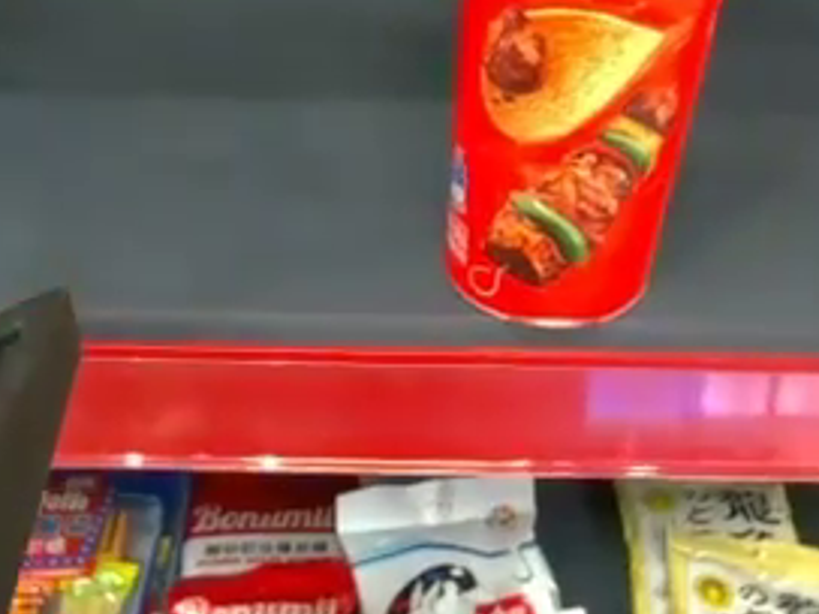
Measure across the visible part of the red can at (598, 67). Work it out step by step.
Actual size ≈ 6.0 cm
Endpoints: (460, 60), (701, 73)
Apparent size = sqrt((701 - 460)^2 + (73 - 60)^2) = 241 px
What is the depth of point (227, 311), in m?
0.300
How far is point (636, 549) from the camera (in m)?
0.702
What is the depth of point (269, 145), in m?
0.373
